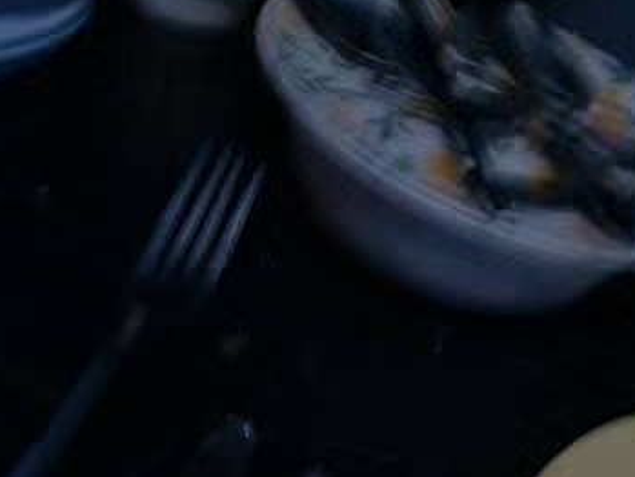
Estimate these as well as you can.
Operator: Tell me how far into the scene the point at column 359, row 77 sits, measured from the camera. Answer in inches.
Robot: approx. 9.5 inches
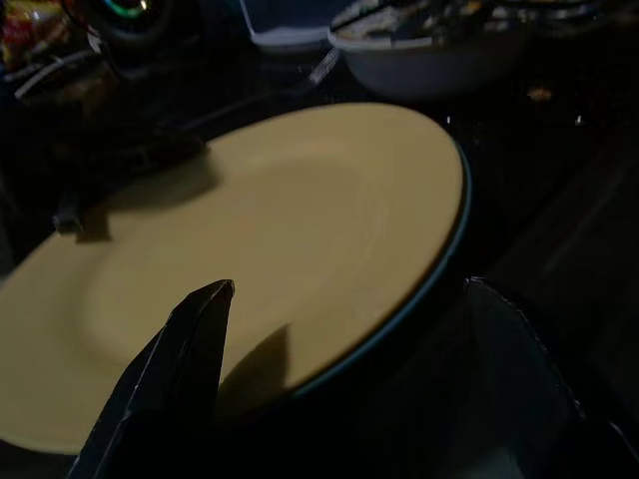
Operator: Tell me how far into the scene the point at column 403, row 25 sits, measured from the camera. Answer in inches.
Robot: approx. 10.1 inches
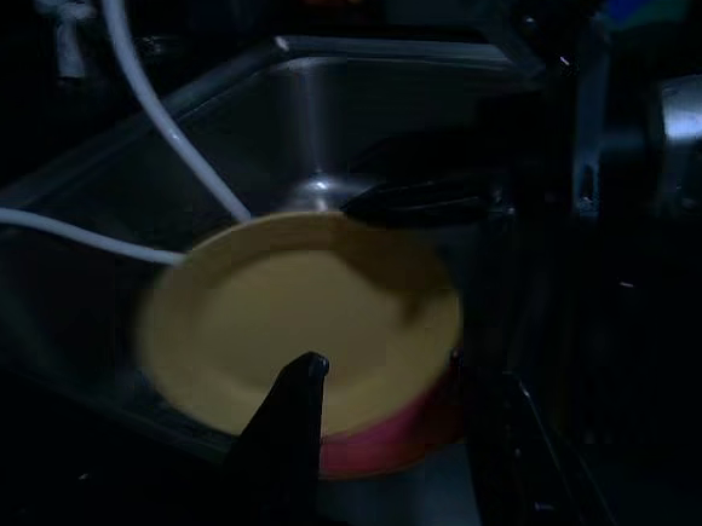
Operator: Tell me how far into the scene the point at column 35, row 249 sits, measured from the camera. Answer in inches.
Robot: approx. 12.6 inches
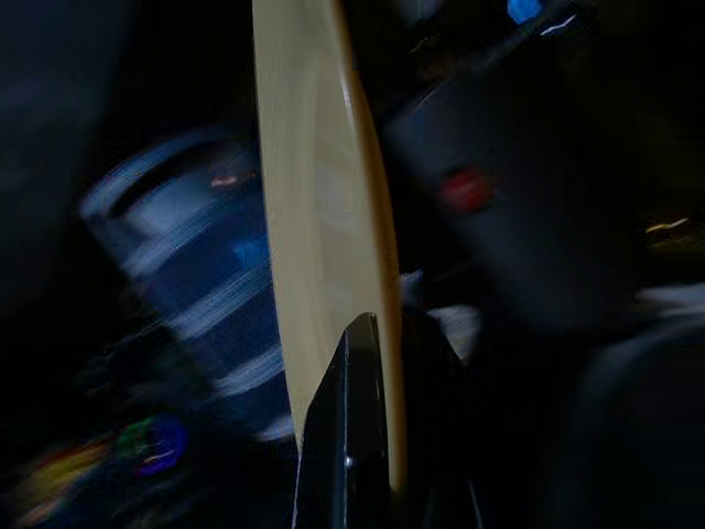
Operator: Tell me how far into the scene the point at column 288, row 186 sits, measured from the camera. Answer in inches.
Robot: approx. 8.2 inches
